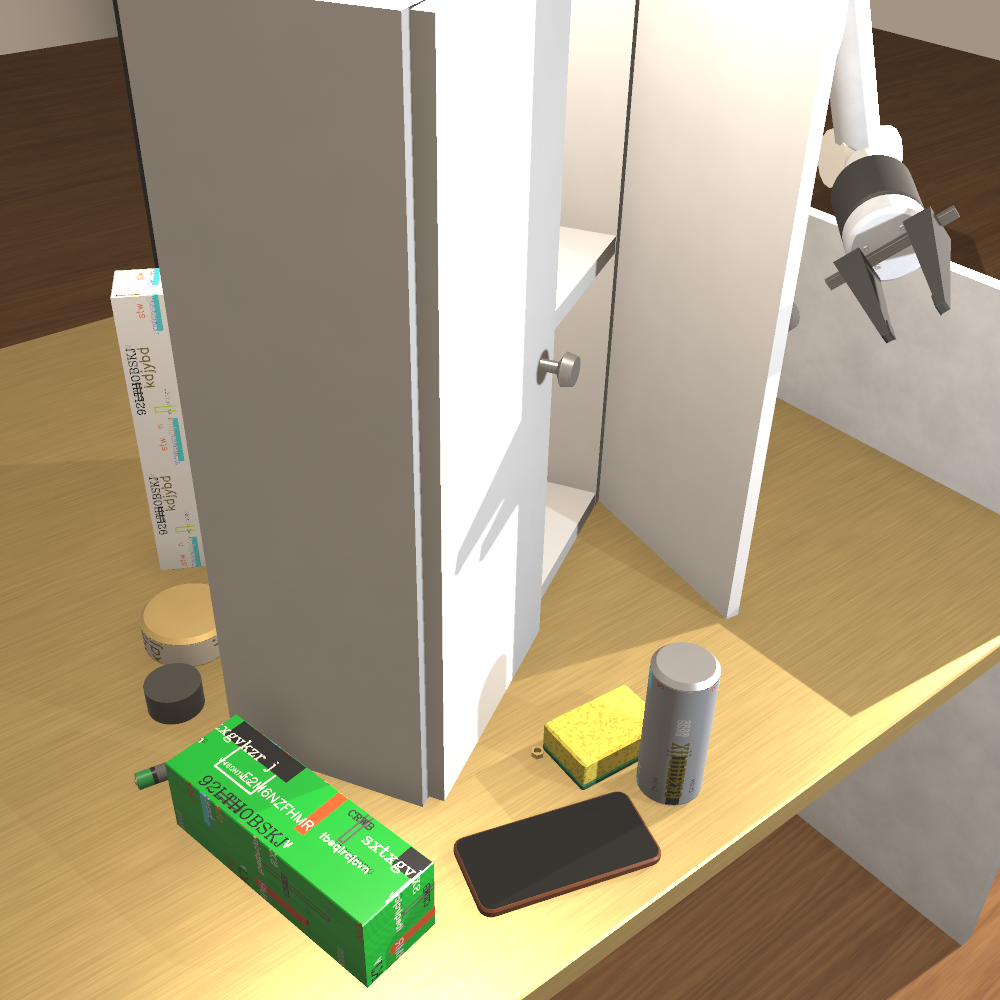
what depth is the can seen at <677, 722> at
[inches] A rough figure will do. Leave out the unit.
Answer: 35
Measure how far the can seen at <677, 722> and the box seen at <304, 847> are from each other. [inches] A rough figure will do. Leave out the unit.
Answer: 11
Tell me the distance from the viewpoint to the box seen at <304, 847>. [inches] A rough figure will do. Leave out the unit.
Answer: 33
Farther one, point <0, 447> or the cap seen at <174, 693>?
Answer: point <0, 447>
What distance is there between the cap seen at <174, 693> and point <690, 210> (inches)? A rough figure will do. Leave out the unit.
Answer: 24
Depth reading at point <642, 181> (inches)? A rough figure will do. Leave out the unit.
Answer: 42
